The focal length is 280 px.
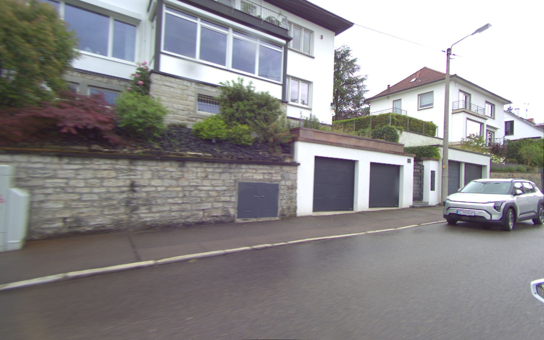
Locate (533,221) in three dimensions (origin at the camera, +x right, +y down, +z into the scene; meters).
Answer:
(9.22, 1.67, 9.89)

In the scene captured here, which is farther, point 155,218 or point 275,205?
point 275,205

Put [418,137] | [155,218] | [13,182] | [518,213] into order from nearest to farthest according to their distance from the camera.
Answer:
[13,182], [155,218], [518,213], [418,137]

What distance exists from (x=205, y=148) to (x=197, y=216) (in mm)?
1968

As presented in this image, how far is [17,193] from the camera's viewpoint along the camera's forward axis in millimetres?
5499

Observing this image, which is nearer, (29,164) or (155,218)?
(29,164)

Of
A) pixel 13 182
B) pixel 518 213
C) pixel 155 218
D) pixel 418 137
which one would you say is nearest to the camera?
pixel 13 182

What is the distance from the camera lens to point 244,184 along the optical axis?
883cm

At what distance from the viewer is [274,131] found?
1008cm

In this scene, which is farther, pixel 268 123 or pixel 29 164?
pixel 268 123

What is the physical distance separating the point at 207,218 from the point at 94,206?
9.18 ft

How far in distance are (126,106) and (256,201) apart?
4506mm

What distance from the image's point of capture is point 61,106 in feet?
22.0

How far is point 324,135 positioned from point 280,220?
4020 millimetres

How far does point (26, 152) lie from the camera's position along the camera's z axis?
19.8 feet

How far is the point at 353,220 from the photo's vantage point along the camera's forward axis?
945 centimetres

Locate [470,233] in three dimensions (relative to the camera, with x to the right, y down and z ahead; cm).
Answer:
(619, 185, 880)

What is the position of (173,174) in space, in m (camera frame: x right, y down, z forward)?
(-2.77, 0.07, 7.67)

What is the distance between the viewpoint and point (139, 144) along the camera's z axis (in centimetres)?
761

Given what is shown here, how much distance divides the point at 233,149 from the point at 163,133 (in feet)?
7.14

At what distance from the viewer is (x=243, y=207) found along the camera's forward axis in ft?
28.6

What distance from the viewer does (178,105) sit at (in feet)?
35.6

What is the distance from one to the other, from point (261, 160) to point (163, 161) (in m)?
3.01
